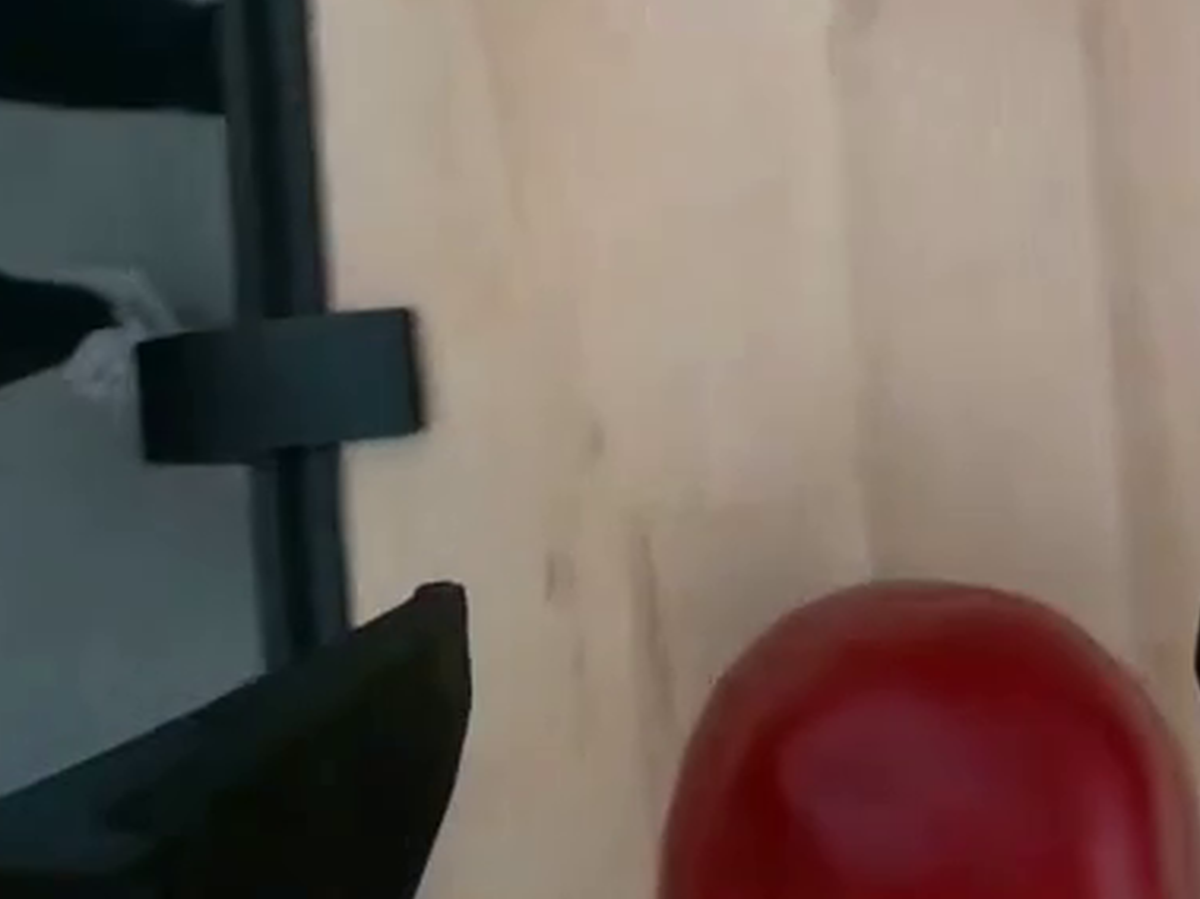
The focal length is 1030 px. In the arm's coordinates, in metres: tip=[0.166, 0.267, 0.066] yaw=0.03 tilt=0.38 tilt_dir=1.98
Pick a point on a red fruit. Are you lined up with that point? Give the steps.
Red fruit: pixel (929, 796)
Where the gripper would land: (878, 547)
Offset right in the picture ≈ 0.008 m
Offset up in the picture ≈ -0.025 m
Picture right, in the arm's axes = (cos(yaw), sin(yaw)) = (cos(0.03), sin(0.03)) = (1.000, 0.030)
Picture up, in the arm's axes = (-sin(yaw), cos(yaw)) = (-0.030, 1.000)
Move = offset right × picture right + offset up × picture up = 0.008 × (1.000, 0.030) + (-0.025) × (-0.030, 1.000) = (0.009, -0.025) m
Target = tip + move = (0.166, 0.267) + (0.009, -0.025) = (0.175, 0.242) m
Length of the move = √(0.009² + (-0.025)²) = 0.027 m
Lined up (within 0.02 m)? 0.027 ≥ 0.02, so no
